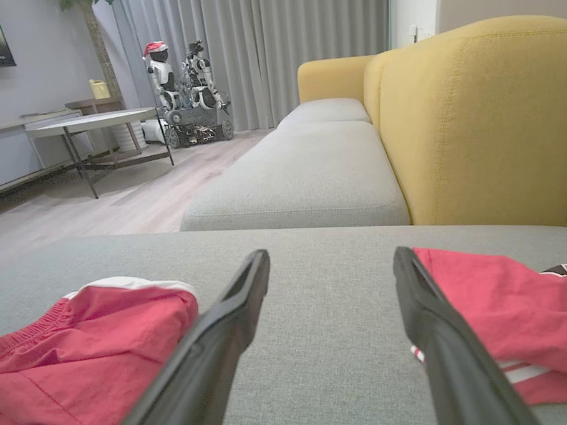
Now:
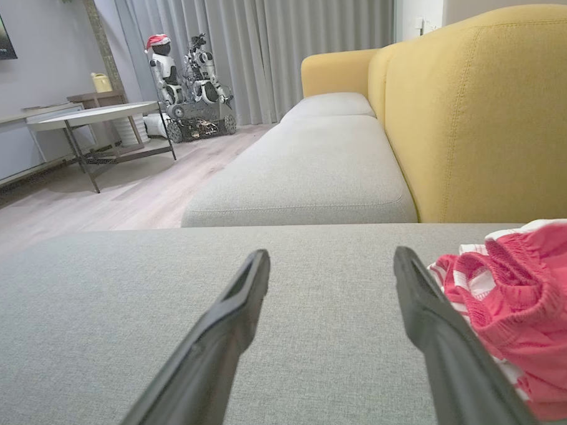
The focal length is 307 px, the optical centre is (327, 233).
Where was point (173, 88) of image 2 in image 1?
[171, 94]
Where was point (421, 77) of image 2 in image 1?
[412, 85]
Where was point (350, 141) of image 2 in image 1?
[345, 147]
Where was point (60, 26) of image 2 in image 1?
[59, 34]
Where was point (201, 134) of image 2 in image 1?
[198, 139]
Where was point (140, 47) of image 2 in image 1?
[137, 54]
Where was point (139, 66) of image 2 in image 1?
[137, 73]
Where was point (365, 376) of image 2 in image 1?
[355, 367]
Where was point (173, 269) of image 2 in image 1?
[173, 271]
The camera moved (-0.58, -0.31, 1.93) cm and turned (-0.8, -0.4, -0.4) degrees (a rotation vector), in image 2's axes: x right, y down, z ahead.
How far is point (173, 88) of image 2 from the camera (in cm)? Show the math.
In image 1: (171, 94)
Lens distortion: small
Corrected for the turn = (171, 94) rotated by (0.8, 0.4, 0.4) degrees = (174, 88)
Parallax in x = 174 − 173 = 1 px, too small to triangulate
Estimated depth ≈ 331.8 cm
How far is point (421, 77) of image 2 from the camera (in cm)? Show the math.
In image 1: (412, 85)
Lens distortion: small
Corrected for the turn = (412, 85) rotated by (0.8, 0.4, 0.4) degrees = (416, 80)
Parallax in x = 416 − 421 = -5 px, too small to triangulate
Estimated depth ≈ 70.1 cm
